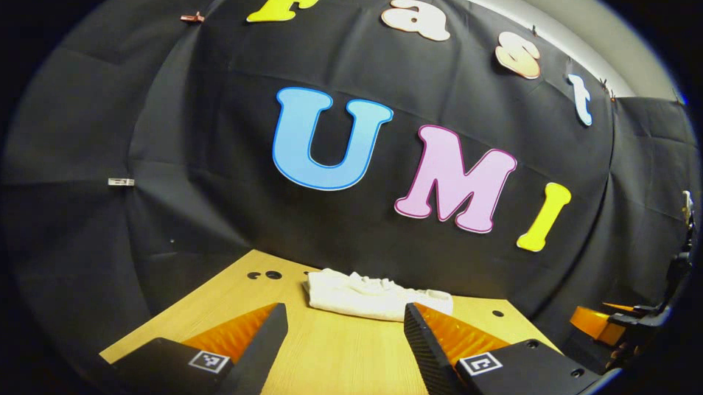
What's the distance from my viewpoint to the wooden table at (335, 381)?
~32.9 cm
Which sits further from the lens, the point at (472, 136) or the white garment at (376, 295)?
the white garment at (376, 295)
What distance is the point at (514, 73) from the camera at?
~53.0 cm
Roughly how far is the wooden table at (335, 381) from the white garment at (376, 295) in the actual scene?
~39.4 cm
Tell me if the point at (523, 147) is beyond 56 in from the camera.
no
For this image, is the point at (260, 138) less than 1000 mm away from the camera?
yes
